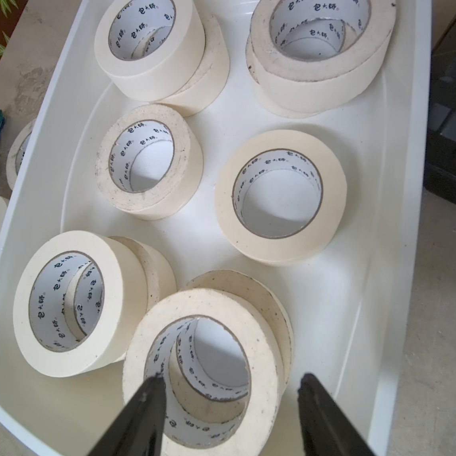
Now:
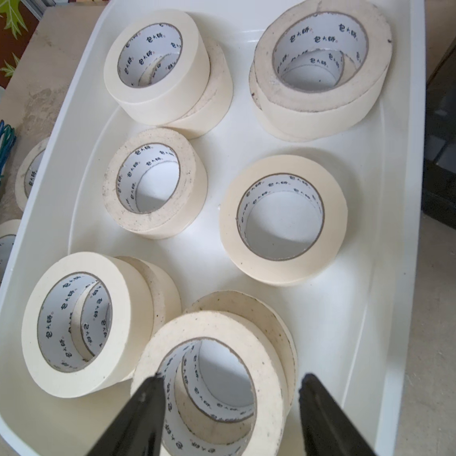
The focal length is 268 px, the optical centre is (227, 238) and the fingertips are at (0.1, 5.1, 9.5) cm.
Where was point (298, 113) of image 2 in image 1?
[296, 84]
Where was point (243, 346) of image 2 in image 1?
[237, 323]
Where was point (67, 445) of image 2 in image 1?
[62, 425]
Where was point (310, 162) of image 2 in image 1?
[309, 137]
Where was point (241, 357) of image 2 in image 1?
[235, 334]
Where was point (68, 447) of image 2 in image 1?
[63, 428]
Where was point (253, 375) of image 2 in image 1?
[247, 353]
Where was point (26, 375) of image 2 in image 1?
[18, 356]
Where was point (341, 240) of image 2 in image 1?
[340, 218]
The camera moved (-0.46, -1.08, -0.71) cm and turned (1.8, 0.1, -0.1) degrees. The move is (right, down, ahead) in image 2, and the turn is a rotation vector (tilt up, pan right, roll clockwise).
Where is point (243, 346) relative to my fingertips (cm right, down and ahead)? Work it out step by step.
Same point in image 1: (237, 323)
Lens distortion: small, but non-square pixels can throw off triangulation
Depth by eye ≈ 19.4 cm
Right of the camera ≈ 1.1 cm
Down from the camera ≈ 7.3 cm
Offset = (right, down, depth) - fingertips = (1.1, 7.3, 19.4) - (0.1, 5.1, 9.5) = (1.0, 2.2, 9.9) cm
Between the fingers? no
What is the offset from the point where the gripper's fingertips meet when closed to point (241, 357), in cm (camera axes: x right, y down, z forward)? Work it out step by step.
Same point in image 1: (235, 334)
Lens distortion: small, but non-square pixels can throw off triangulation
Depth by eye ≈ 19.3 cm
Right of the camera ≈ 1.0 cm
Down from the camera ≈ 8.0 cm
Offset = (right, down, depth) - fingertips = (1.0, 8.0, 19.3) - (0.1, 5.1, 9.5) = (0.9, 2.9, 9.8) cm
Between the fingers? no
